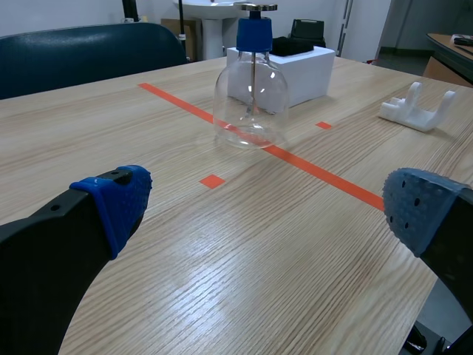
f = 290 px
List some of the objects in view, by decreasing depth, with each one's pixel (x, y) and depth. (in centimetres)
1. cardboard box: [190, 26]; 241.6 cm
2. white sink: [211, 14]; 220.3 cm
3. dark blue chair: [31, 63]; 51.5 cm
4. white box: [307, 75]; 47.3 cm
5. black cloth: [283, 46]; 47.1 cm
6. white plastic holder: [406, 112]; 43.9 cm
7. clear glass bottle: [251, 100]; 33.1 cm

